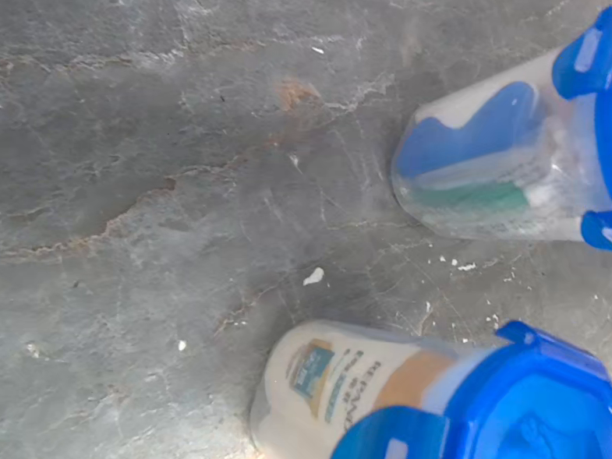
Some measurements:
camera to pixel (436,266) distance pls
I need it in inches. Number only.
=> 11.5
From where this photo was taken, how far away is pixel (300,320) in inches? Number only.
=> 10.2
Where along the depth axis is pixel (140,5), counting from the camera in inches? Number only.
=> 9.4
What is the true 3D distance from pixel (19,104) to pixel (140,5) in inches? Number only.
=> 2.3
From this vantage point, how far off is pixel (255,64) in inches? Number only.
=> 10.1
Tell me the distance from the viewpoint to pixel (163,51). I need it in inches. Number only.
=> 9.5
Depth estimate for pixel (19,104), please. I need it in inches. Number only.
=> 8.8
